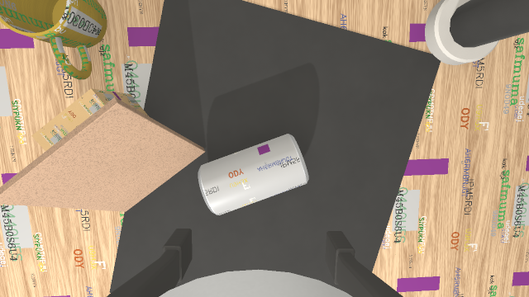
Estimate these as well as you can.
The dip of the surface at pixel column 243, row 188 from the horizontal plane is 7°.
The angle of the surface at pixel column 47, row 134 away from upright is 90°.
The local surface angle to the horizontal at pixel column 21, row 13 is 88°.
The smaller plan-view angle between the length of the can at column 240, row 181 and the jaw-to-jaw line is 21°.
